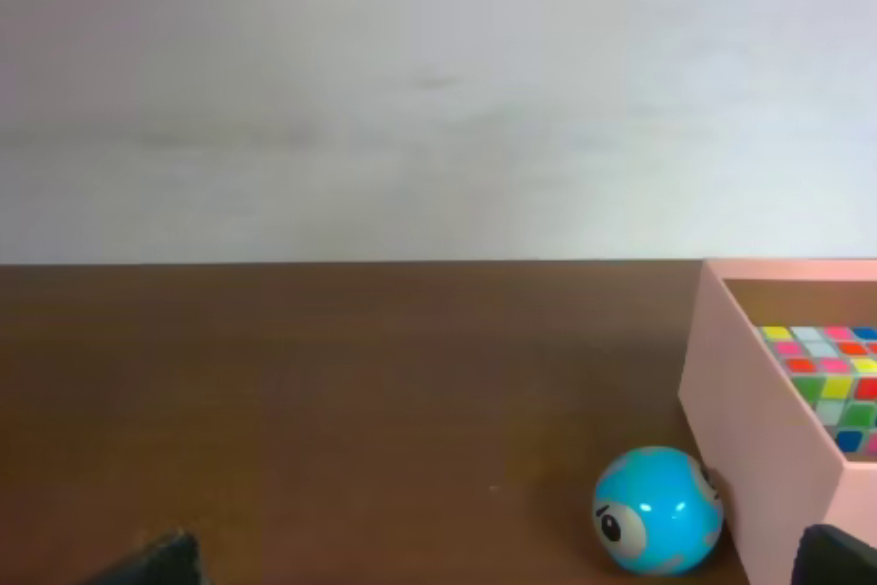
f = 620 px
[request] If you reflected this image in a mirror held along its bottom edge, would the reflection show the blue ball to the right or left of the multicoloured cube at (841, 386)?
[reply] Left
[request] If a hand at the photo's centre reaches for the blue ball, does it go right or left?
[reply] Right
